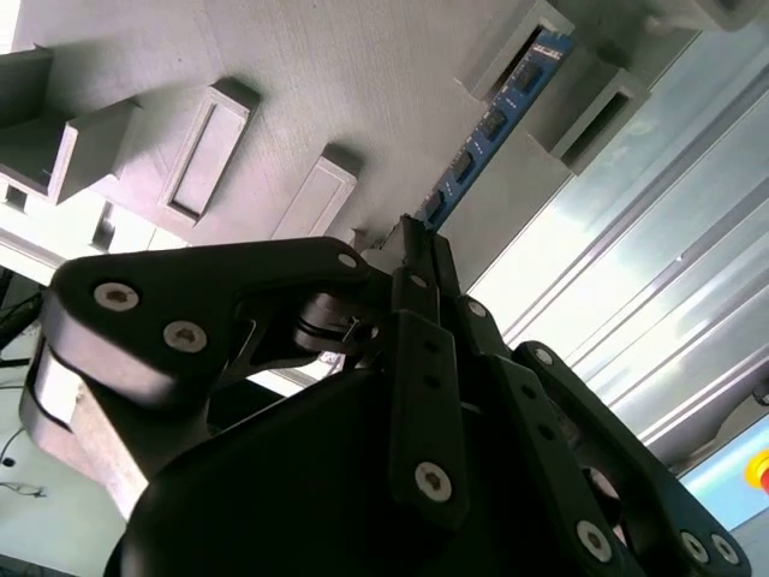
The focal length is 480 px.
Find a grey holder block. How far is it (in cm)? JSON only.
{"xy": [228, 107], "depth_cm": 17.4}
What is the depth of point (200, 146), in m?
0.184
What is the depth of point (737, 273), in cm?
22.5
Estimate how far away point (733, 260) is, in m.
0.221
